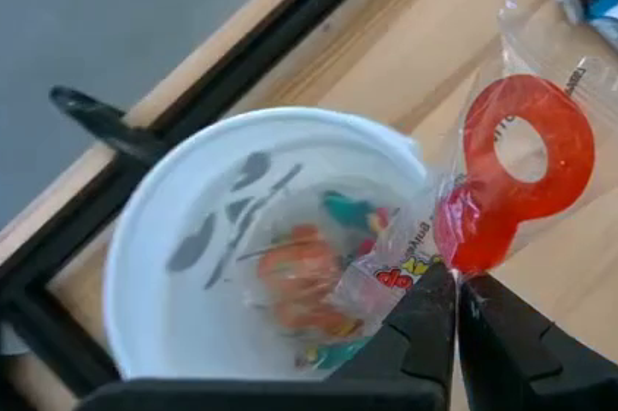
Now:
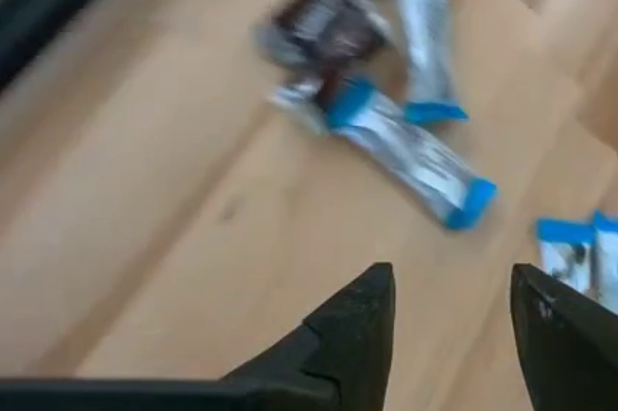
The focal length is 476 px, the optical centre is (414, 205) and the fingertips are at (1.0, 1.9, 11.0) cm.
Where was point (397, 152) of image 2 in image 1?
out of view
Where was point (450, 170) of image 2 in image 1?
out of view
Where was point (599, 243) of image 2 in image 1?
out of view
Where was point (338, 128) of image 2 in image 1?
[591, 18]
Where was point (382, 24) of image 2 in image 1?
out of view
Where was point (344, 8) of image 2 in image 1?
out of view
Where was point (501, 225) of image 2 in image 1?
out of view
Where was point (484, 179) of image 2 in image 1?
out of view
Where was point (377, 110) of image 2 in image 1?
out of view
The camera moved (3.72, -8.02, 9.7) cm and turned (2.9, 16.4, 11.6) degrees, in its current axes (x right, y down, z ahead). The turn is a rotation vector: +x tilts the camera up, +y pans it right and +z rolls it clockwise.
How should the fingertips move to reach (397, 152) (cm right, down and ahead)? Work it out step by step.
Same point in image 1: out of view, so can't triangulate
Depth by eye ≈ 23.3 cm
Right of the camera = (x − centre x) × depth ÷ focal length = (397 − 414) × 23.3 ÷ 476 = -0.8 cm
Down from the camera = (y − centre y) × depth ÷ focal length = (152 − 205) × 23.3 ÷ 476 = -2.6 cm
Offset = (right, down, depth) − fingertips = (-0.8, -2.6, 23.3) − (1.0, 1.9, 11.0) = (-1.8, -4.5, 12.3) cm
Between the fingers? no
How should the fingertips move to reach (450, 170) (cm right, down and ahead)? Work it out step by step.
Same point in image 1: out of view, so can't triangulate
Depth by eye ≈ 24.3 cm
Right of the camera = (x − centre x) × depth ÷ focal length = (450 − 414) × 24.3 ÷ 476 = 1.8 cm
Down from the camera = (y − centre y) × depth ÷ focal length = (170 − 205) × 24.3 ÷ 476 = -1.8 cm
Offset = (right, down, depth) − fingertips = (1.8, -1.8, 24.3) − (1.0, 1.9, 11.0) = (0.8, -3.7, 13.3) cm
Between the fingers? no
